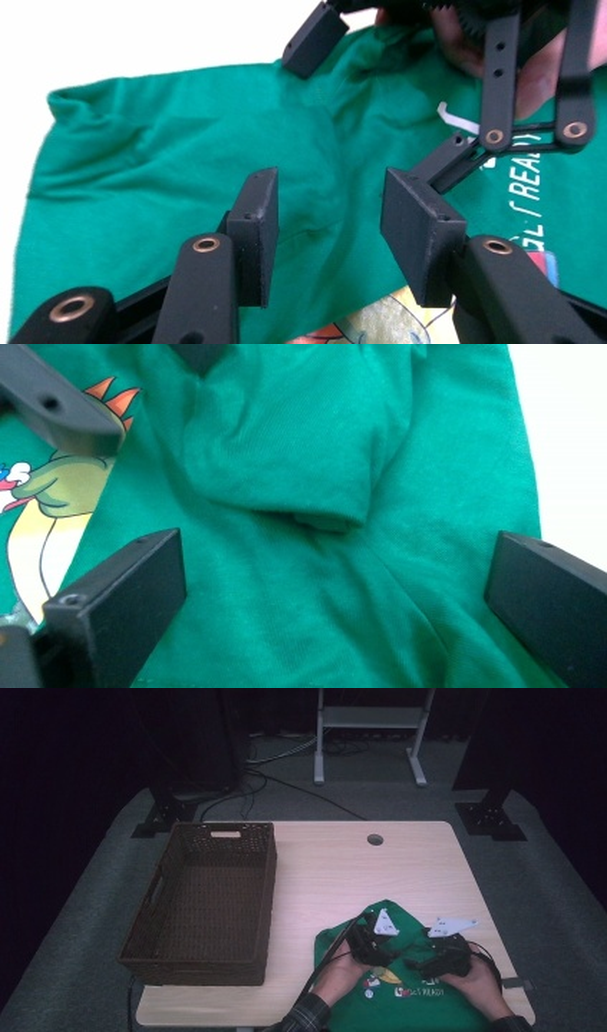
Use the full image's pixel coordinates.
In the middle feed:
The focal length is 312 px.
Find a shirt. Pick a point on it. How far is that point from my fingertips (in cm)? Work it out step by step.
Where the fingertips would meet: pixel (327, 534), depth ≈ 11.2 cm
Shirt: pixel (301, 581), depth ≈ 8.2 cm
Forward = object depth - fingertip depth = 8.2 - 11.2 = -3.0 cm
Right of the fingertips ≈ -0.9 cm
Down from the fingertips ≈ 1.1 cm
Distance = sqrt(forward^2 + right^2 + down^2) = sqrt((-3.0)^2 + (-0.9)^2 + 1.1^2) = 3.3 cm
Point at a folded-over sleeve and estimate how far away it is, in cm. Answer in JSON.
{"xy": [286, 452], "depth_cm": 7.8}
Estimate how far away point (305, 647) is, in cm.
7.5
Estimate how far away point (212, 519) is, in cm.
8.9
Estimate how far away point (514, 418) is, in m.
0.096
